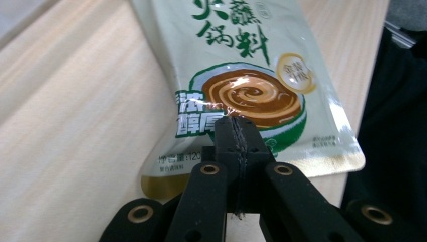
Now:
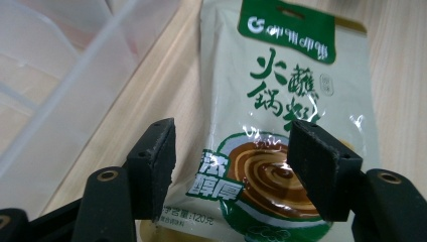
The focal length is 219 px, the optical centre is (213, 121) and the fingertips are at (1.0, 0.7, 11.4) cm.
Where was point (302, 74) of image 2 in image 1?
[239, 5]
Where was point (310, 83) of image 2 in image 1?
[249, 12]
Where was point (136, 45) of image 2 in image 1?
out of view
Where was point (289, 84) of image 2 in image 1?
[231, 17]
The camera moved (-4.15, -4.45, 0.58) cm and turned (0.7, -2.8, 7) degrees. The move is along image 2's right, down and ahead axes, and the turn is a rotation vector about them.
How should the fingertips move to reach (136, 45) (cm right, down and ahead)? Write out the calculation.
Same point in image 1: out of view, so can't triangulate
Depth by eye ≈ 12.0 cm
Right of the camera = (x − centre x) × depth / focal length = (136 − 213) × 12.0 / 219 = -4.2 cm
Down from the camera = (y − centre y) × depth / focal length = (45 − 121) × 12.0 / 219 = -4.2 cm
From the fingertips = (right, down, depth) − fingertips = (-4.2, -4.2, 12.0) − (1.0, 0.7, 11.4) = (-5.2, -4.9, 0.6) cm
Between the fingers? no
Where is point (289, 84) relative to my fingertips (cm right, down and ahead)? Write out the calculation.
Same point in image 1: (231, 17)
Lens distortion: small
With the camera's turn undone = (231, 17) rotated by (-0.7, 2.8, -7) degrees = (229, 18)
Shift in y = 18 − 84 = -66 px
Pixels from centre = 18 − 121 = -103 px
Depth = (focal length × move down − pixels from centre × move ahead) / shift = (219 × (-4.45) − (-103) × 0.58) / (-66) = (-974.55 − (-59.74)) / (-66) = -914.81 / (-66) = 13.9 cm
Right of the camera = (x − centre x) × depth / focal length = (289 − 213) × 13.9 / 219 = 4.8 cm
Down from the camera = (y − centre y) × depth / focal length = (84 − 121) × 13.9 / 219 = -2.3 cm
From the fingertips = (right, down, depth) − fingertips = (4.8, -2.3, 13.9) − (1.0, 0.7, 11.4) = (3.8, -3.0, 2.5) cm
Between the fingers? no
